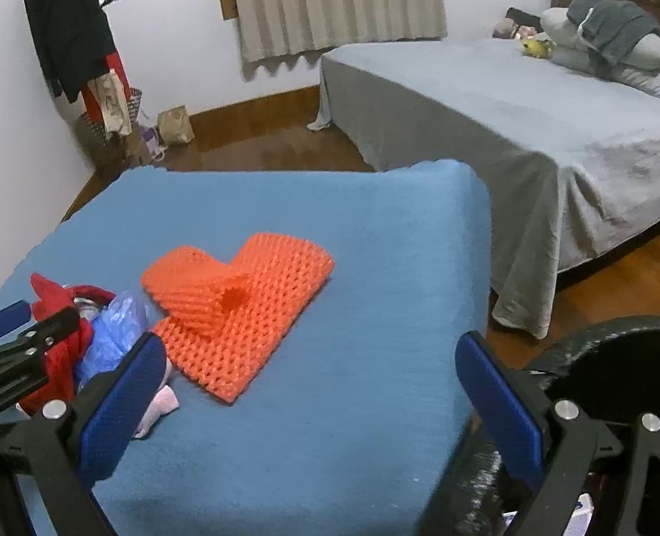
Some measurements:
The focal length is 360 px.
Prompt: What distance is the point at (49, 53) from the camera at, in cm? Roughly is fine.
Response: Roughly 100 cm.

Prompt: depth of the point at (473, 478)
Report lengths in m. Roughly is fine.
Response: Roughly 0.15 m.

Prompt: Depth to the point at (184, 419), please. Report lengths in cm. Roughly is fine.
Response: Estimated at 21 cm.

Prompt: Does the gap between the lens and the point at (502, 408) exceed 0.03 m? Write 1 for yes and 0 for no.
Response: 1

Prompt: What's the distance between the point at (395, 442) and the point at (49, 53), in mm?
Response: approx 1891 mm

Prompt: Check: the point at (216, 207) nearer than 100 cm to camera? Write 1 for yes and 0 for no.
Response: 1

